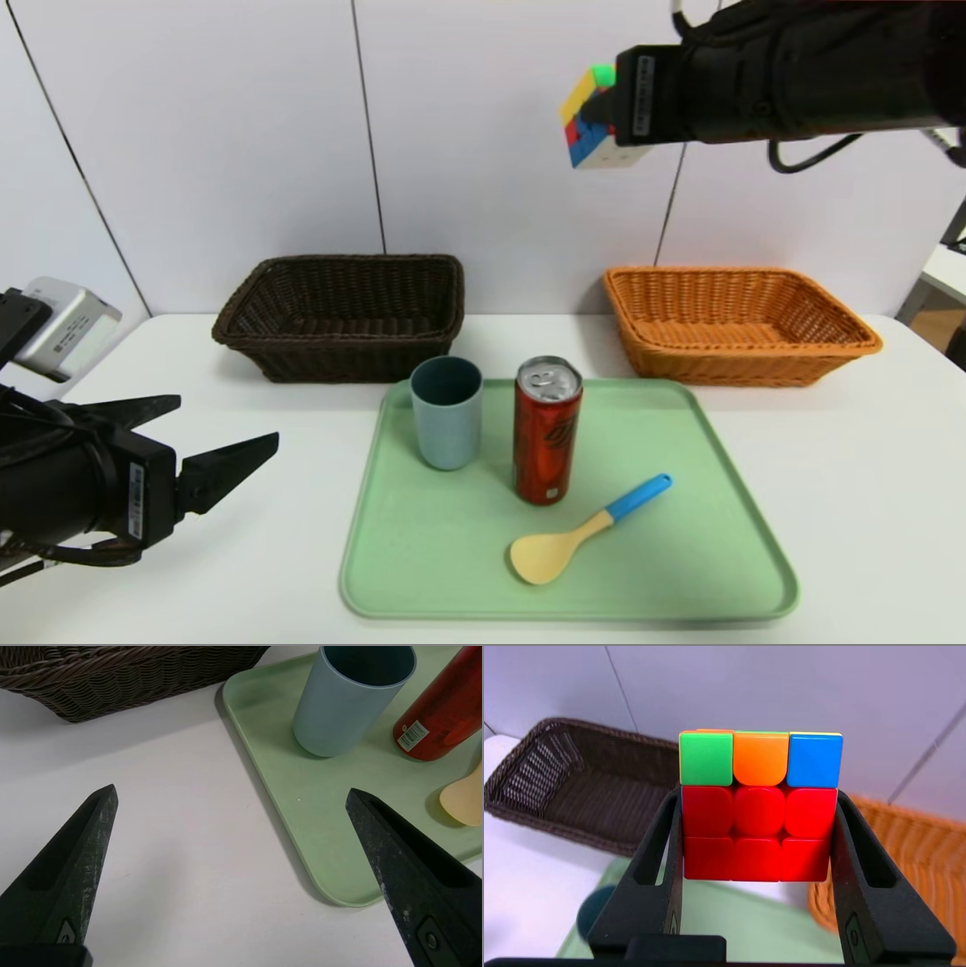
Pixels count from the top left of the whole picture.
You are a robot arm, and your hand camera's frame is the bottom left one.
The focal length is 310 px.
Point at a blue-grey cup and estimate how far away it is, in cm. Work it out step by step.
Pixel: (346, 703)
Edge pixels: (308, 675), (387, 705)
Apparent size = √((387 - 308)² + (705 - 675)²) = 85 px
Physical size ≈ 6.5 cm
Depth = focal length × physical size / apparent size = 310 × 6.5 / 85 = 23.7 cm
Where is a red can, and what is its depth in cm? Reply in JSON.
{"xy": [457, 703], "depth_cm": 24.6}
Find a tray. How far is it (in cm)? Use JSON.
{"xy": [332, 847], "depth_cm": 27.4}
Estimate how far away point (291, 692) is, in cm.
34.7
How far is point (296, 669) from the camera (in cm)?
36.2
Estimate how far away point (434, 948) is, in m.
0.07
